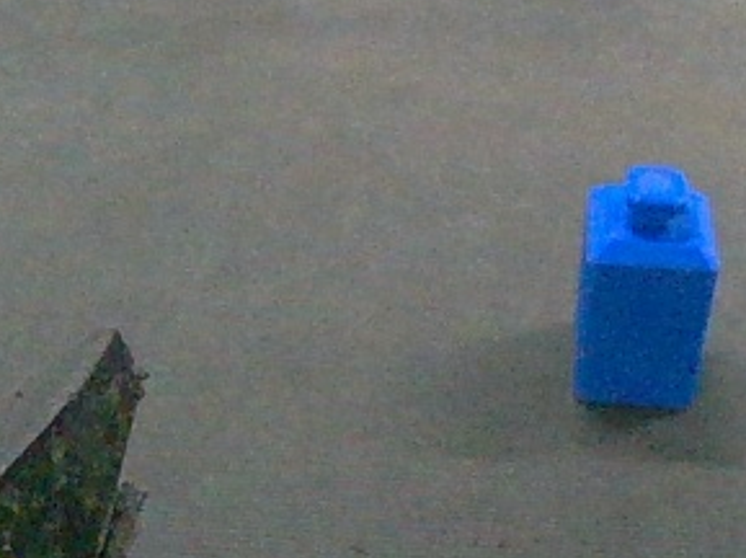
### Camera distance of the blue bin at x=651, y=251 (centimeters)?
36 centimeters.

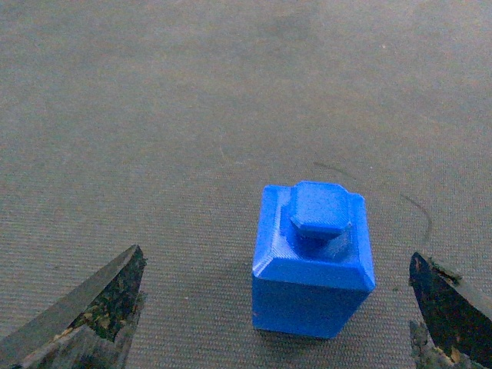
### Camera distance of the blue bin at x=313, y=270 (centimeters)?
11 centimeters.

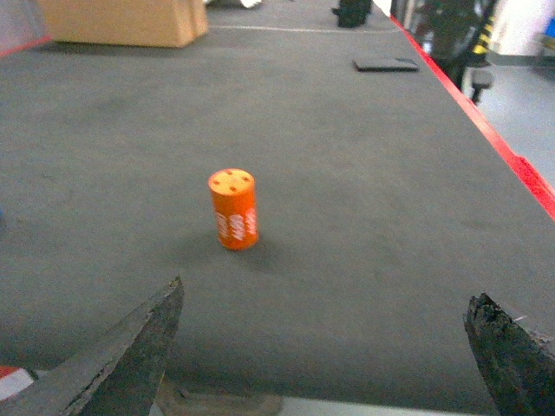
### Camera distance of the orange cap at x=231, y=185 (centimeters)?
36 centimeters.

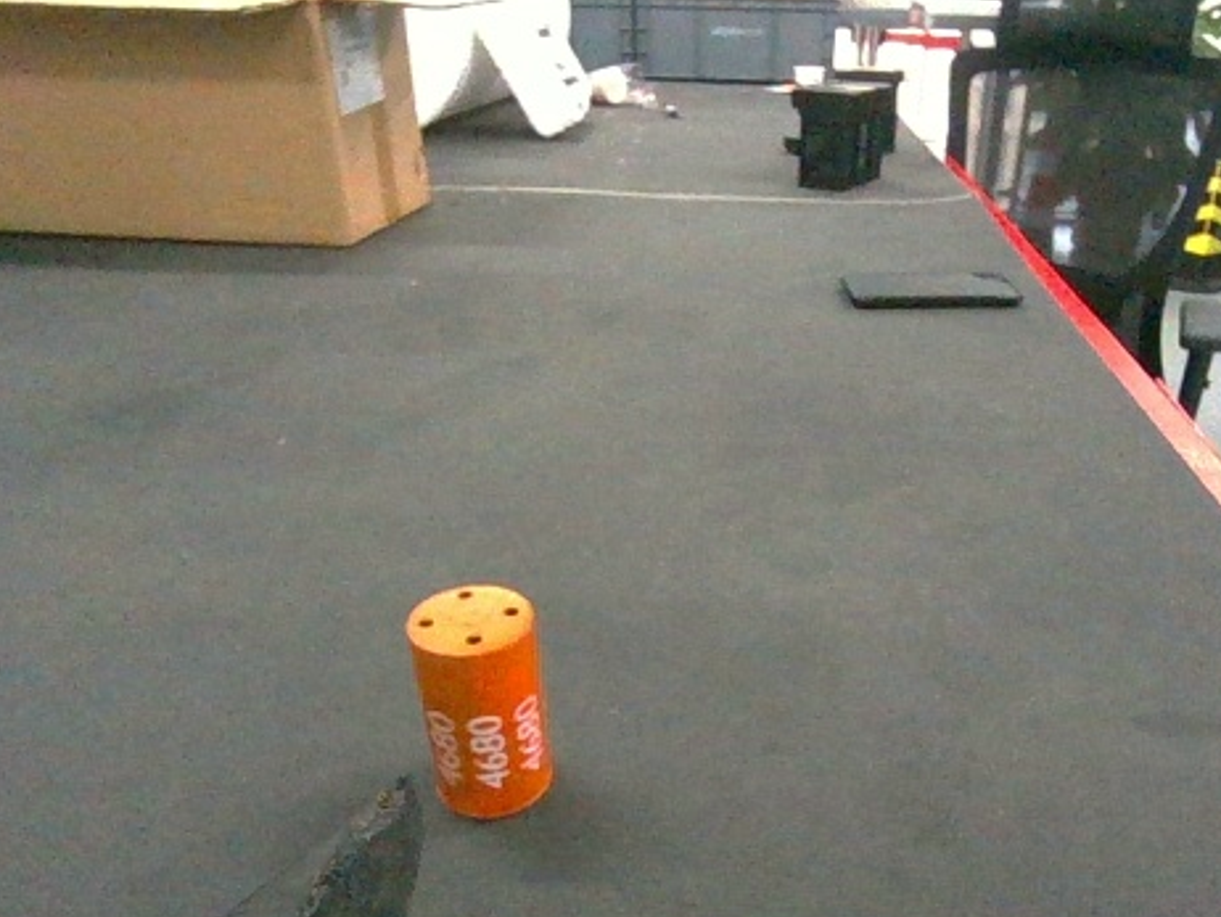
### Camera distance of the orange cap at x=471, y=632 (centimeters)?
38 centimeters.

